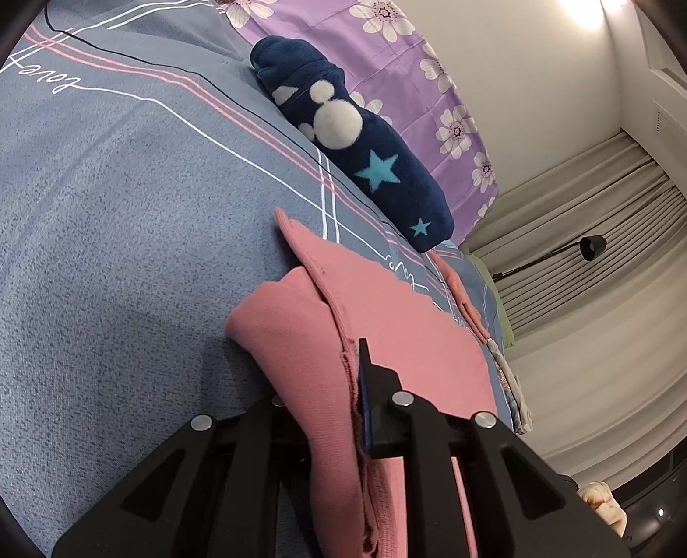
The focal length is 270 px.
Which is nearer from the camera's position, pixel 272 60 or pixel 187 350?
pixel 187 350

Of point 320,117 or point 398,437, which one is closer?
point 398,437

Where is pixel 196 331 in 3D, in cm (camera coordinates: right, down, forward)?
(-5.0, 1.8, 8.1)

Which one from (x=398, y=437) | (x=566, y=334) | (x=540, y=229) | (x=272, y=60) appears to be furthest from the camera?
(x=540, y=229)

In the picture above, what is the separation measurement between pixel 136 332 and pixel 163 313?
0.013m

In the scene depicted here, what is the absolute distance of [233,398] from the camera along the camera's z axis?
8.0 centimetres

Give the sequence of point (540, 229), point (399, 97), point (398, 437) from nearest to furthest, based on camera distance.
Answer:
1. point (398, 437)
2. point (399, 97)
3. point (540, 229)

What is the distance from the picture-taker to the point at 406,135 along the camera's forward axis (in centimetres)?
87.6

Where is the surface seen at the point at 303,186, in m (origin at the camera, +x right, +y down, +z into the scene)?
(-0.030, -0.069, 0.190)

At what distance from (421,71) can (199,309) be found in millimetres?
1065

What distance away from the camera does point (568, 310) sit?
105.5cm

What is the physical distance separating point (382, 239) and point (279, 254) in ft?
0.515

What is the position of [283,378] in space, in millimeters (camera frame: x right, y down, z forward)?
(-18, 30, 76)

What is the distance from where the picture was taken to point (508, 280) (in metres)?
1.344

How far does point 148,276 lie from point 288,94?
29.4cm

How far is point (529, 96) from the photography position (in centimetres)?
91.5

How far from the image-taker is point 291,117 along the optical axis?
11.28 inches

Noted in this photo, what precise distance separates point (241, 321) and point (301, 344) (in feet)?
0.073

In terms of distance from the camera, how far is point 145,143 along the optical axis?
9.0cm

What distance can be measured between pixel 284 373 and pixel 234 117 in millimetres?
179

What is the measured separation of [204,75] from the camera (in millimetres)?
153

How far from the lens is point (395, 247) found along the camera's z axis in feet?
0.957

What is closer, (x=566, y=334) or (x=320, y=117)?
(x=320, y=117)
